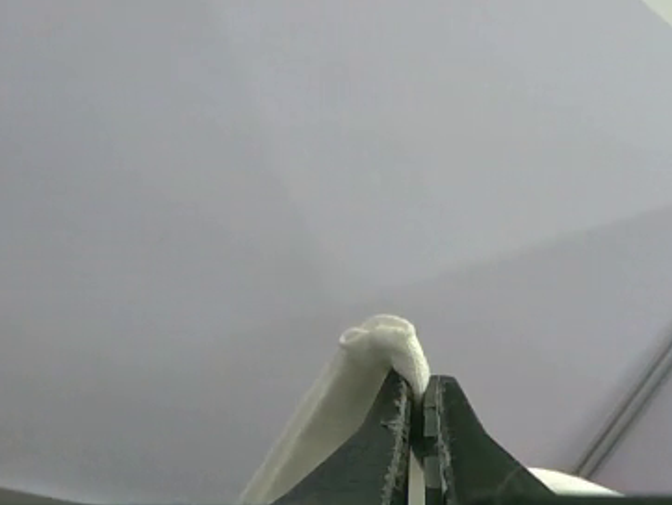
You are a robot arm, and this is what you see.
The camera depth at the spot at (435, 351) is 1.06m.
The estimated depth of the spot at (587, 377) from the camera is 1.16m.
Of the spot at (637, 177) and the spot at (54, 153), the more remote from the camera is the spot at (637, 177).
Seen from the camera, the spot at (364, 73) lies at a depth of 0.88m.
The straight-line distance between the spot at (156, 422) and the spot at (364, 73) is 0.53m.
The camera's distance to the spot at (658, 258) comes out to 1.10m.
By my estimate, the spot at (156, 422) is 0.99m from the camera.
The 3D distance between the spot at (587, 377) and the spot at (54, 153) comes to 0.84m.
